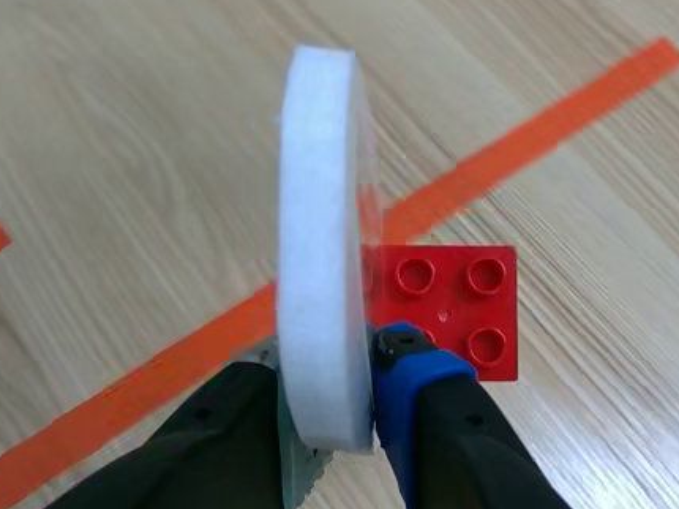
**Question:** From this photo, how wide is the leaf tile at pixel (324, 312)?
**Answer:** 1.3 centimeters

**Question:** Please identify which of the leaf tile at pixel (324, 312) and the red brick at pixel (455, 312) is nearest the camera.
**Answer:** The leaf tile

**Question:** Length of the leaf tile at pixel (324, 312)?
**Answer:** 6.3 centimeters

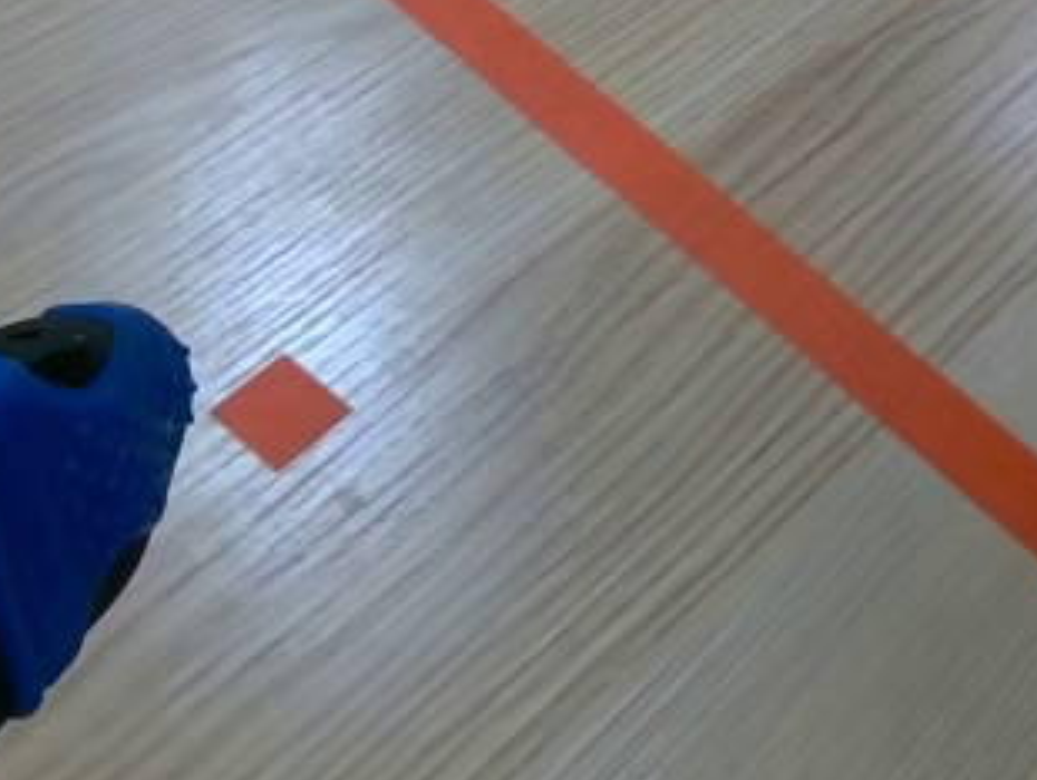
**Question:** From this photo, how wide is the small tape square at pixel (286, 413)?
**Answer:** 1.9 centimeters

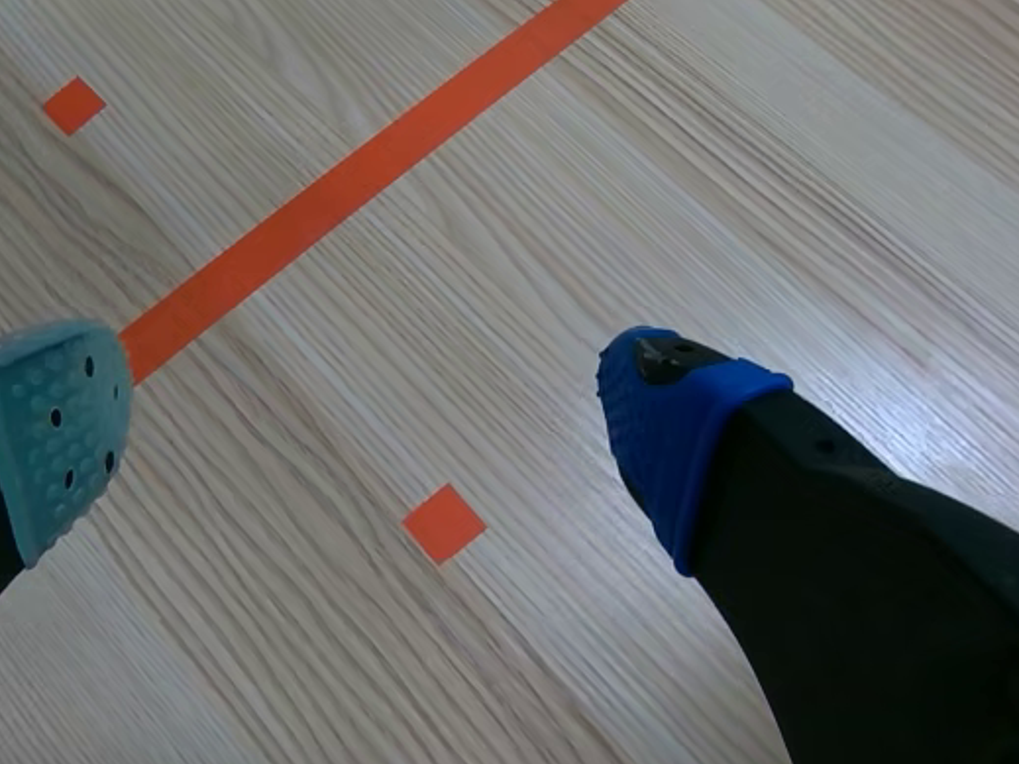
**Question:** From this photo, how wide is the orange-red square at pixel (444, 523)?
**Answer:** 2.1 centimeters

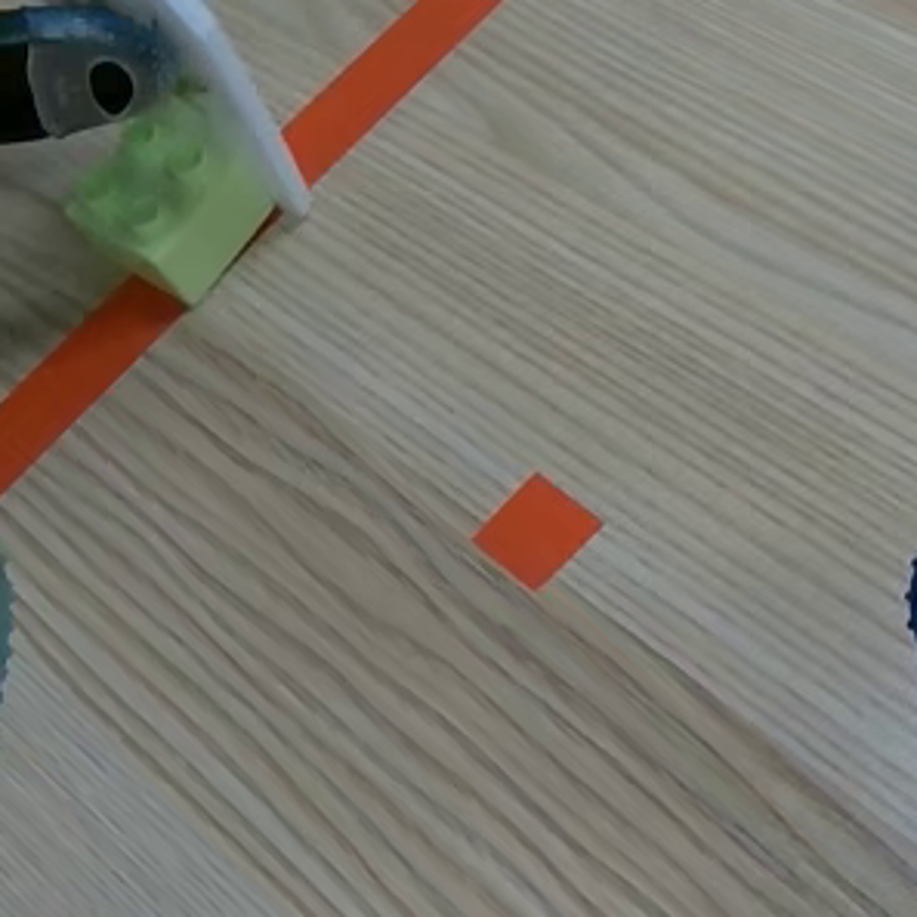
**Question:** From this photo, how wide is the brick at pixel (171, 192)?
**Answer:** 3.5 centimeters

